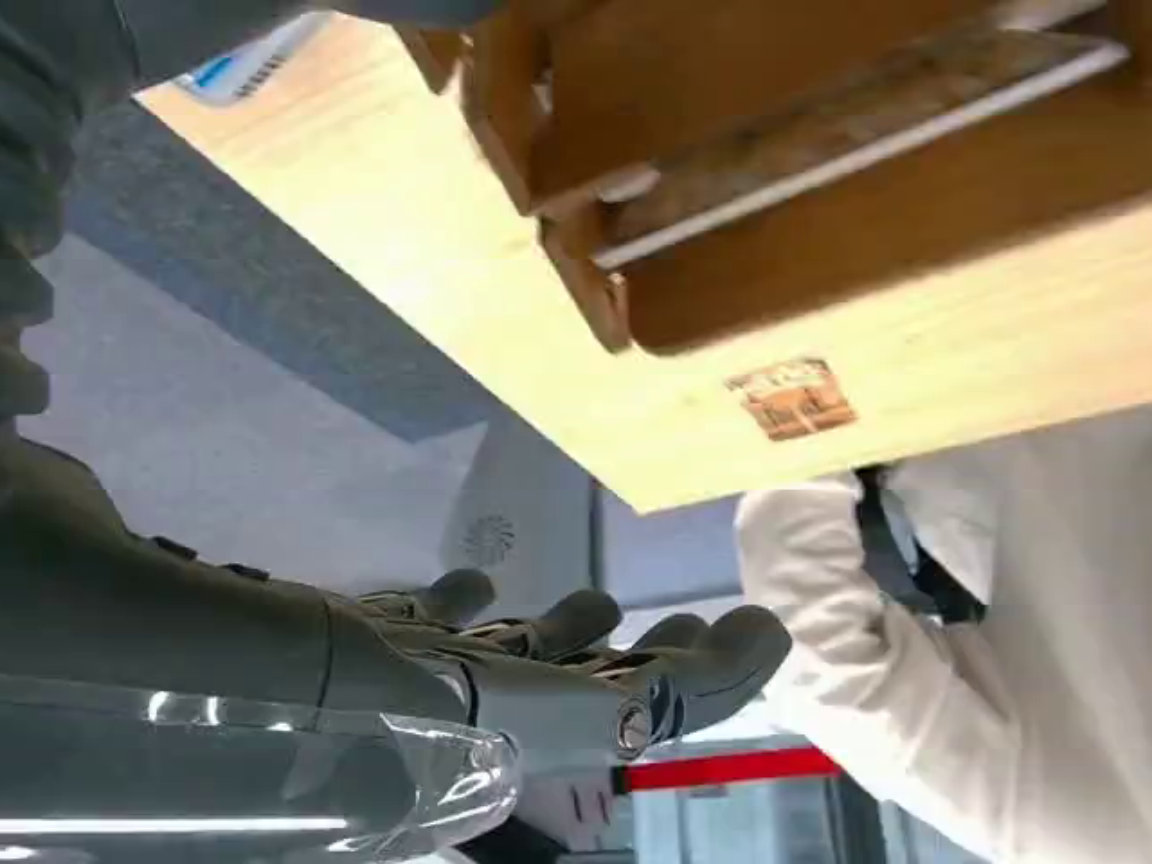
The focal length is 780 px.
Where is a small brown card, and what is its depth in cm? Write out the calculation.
Position in the image: (794, 404)
Endpoints: (751, 412), (838, 387)
Size in pixels = sqrt((838 - 751)**2 + (412 - 387)**2) = 91 px
True size ~ 5.1 cm
Depth = focal length * true size / size in pixels = 780 * 5.1 / 91 = 43.7 cm
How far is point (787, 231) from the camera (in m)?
0.153
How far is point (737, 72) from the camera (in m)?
0.135
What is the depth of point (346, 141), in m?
0.282
